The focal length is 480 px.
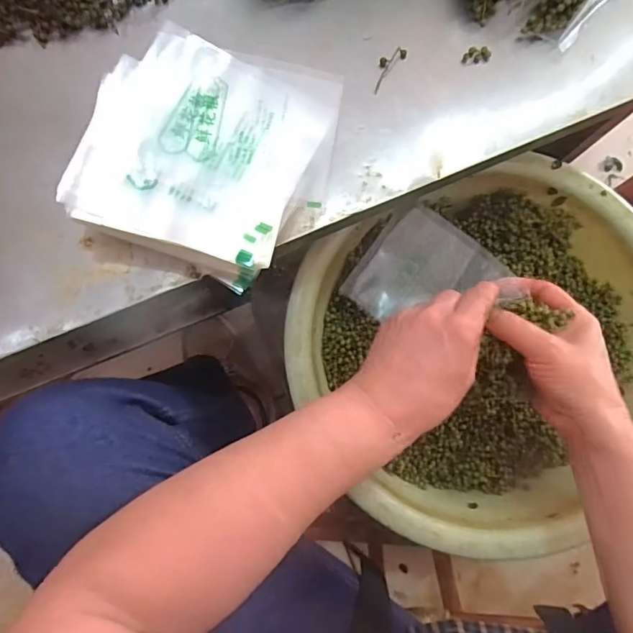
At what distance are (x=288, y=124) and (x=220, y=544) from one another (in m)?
0.283

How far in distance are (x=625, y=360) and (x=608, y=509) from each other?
0.740 feet

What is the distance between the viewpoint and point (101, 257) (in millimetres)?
380

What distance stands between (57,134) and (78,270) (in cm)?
10.6

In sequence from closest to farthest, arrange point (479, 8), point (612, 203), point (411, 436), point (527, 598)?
point (411, 436), point (479, 8), point (612, 203), point (527, 598)

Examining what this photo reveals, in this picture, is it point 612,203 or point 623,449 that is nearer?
point 623,449

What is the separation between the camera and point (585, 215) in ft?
1.628

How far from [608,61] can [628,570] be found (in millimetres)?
392

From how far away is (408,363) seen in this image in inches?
13.06

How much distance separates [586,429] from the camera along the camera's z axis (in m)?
0.342

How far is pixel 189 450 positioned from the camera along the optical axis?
373 millimetres

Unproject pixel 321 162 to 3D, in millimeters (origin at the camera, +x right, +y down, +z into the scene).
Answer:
(4, -113, 356)

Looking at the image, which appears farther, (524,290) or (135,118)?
(524,290)

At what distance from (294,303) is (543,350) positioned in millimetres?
215

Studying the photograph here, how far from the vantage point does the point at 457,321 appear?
1.083 ft

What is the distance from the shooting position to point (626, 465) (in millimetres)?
327

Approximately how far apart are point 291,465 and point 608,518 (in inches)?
8.81

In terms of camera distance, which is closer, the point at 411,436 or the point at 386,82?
the point at 411,436

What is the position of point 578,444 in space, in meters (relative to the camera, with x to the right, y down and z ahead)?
(0.189, 0.093, 0.347)

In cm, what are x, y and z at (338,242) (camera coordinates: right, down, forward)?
(2.1, -7.1, 46.6)

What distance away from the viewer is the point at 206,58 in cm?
34.8

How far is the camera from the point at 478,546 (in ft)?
1.429

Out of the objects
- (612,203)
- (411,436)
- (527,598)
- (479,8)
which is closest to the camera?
(411,436)
